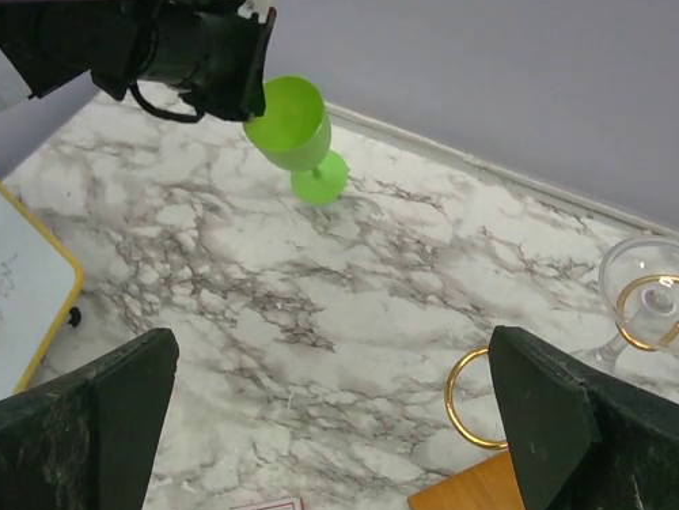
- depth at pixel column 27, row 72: 306 millimetres
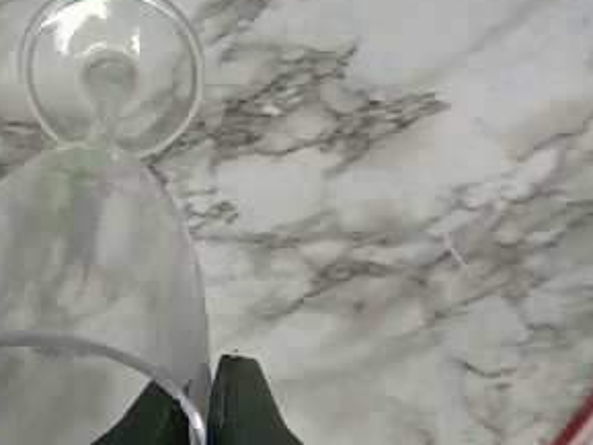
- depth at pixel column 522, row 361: 420 millimetres
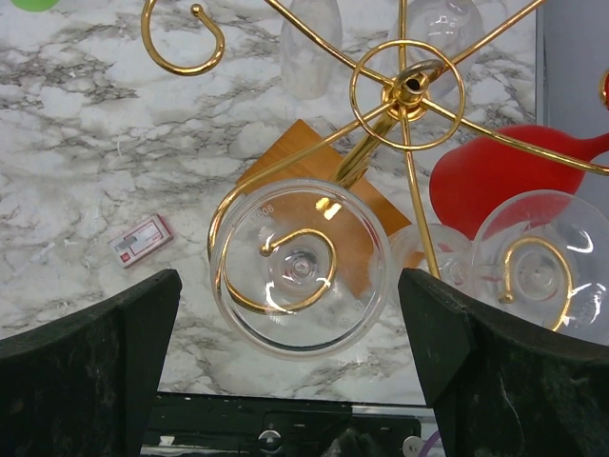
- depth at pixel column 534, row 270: 155 millimetres
